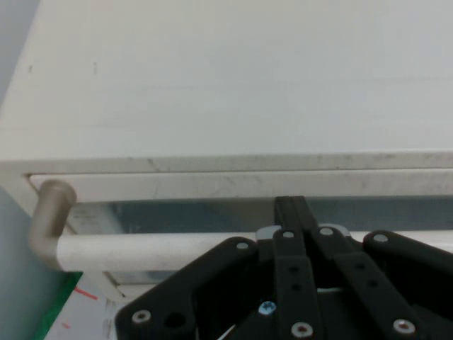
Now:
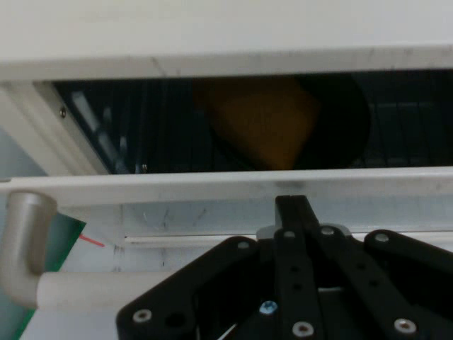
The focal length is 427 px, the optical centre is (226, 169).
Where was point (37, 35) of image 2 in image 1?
[55, 138]
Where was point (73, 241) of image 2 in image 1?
[68, 294]
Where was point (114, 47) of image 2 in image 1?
[118, 149]
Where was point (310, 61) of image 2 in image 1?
[274, 163]
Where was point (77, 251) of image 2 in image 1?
[71, 303]
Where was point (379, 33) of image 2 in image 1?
[327, 143]
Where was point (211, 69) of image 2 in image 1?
[195, 167]
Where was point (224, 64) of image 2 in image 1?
[206, 163]
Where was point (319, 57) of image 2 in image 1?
[281, 160]
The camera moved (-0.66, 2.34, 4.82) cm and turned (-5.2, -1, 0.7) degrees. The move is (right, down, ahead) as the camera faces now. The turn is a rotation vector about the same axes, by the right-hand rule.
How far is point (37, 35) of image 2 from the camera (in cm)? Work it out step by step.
Match in image 1: (55, 138)
Lens distortion: small
With the camera's turn undone = (55, 138) rotated by (5.2, 1, -0.7) degrees = (61, 101)
Parallax in y = 101 - 35 = 66 px
Pixels from centre = 101 - 169 = -68 px
Depth = (focal length * move down - pixels from centre * move ahead) / parallax = (427 * 2.34 - (-68) * 4.82) / 66 = (999.18 - (-327.76)) / 66 = 1326.94 / 66 = 20.1 cm
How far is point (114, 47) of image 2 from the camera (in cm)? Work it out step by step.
Match in image 1: (118, 149)
Lens distortion: small
With the camera's turn undone = (118, 149) rotated by (5.2, 1, -0.7) degrees = (125, 111)
Parallax in y = 111 - 47 = 64 px
Pixels from centre = 111 - 169 = -58 px
Depth = (focal length * move down - pixels from centre * move ahead) / parallax = (427 * 2.34 - (-58) * 4.82) / 64 = (999.18 - (-279.56)) / 64 = 1278.74 / 64 = 20.0 cm
